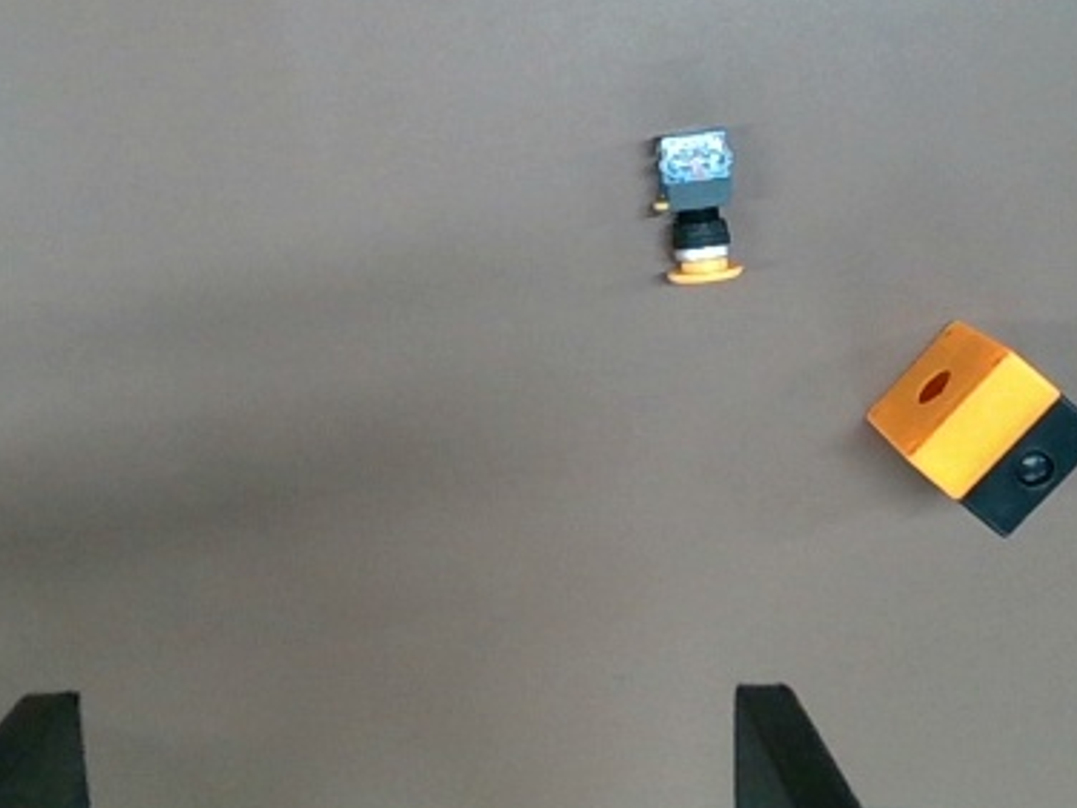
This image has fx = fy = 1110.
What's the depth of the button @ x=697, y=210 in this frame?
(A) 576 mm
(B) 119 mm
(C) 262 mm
A
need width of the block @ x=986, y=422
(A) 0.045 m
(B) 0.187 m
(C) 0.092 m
C
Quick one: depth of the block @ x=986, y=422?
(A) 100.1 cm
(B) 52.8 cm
B
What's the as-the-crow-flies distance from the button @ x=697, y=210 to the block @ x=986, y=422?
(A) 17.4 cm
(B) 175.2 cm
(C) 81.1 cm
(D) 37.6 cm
A
